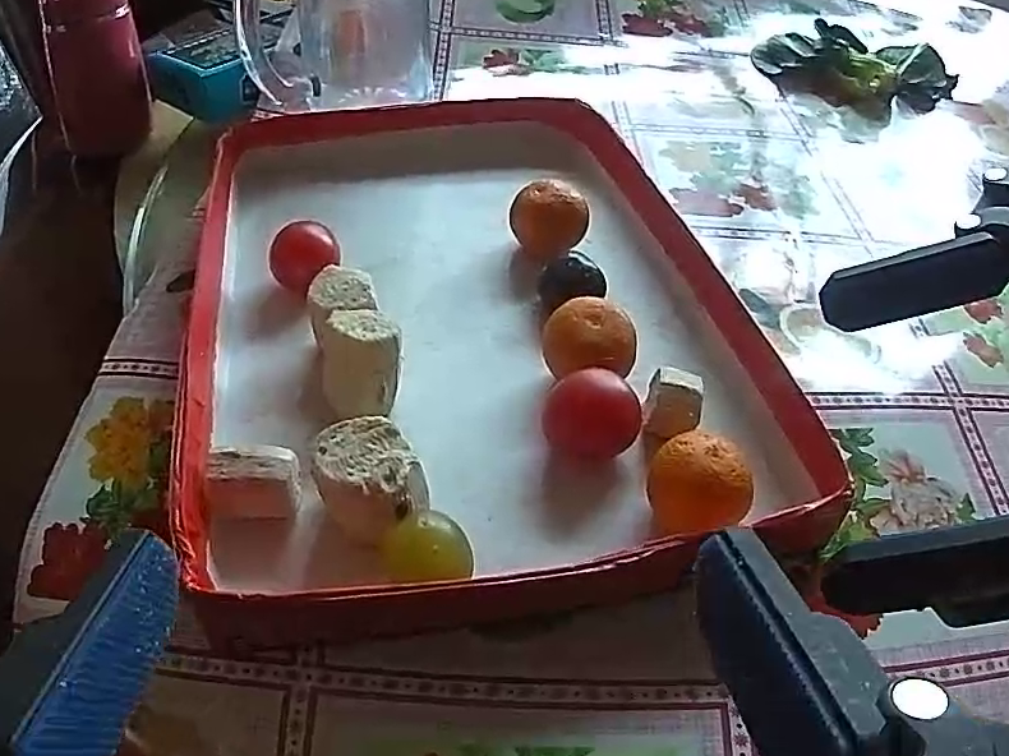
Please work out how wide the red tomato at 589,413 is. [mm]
34 mm
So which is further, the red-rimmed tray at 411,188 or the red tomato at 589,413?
That's the red-rimmed tray.
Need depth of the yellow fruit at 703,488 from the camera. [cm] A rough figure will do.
23 cm, roughly.
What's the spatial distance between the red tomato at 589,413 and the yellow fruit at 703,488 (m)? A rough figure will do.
I get 0.05 m.
